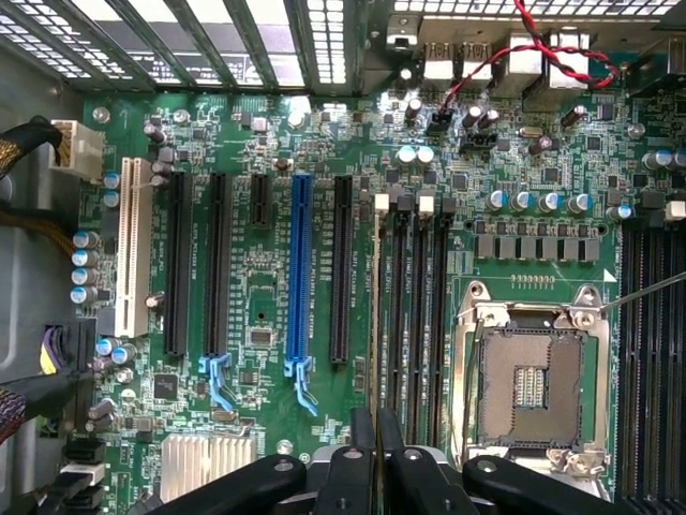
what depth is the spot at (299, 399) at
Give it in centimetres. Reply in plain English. The spot at (299, 399) sits 19.6cm from the camera.
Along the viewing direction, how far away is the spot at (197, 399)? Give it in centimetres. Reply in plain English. Relative to the camera, the spot at (197, 399) sits at a depth of 21.3cm.
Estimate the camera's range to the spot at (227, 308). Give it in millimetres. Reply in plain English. From the lens, the spot at (227, 308) is about 212mm away.
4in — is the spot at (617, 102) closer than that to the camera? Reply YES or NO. NO.
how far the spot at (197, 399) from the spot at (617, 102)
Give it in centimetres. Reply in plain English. Taking depth into account, the spot at (197, 399) and the spot at (617, 102) are 26.1cm apart.
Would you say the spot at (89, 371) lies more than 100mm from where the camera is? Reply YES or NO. YES.
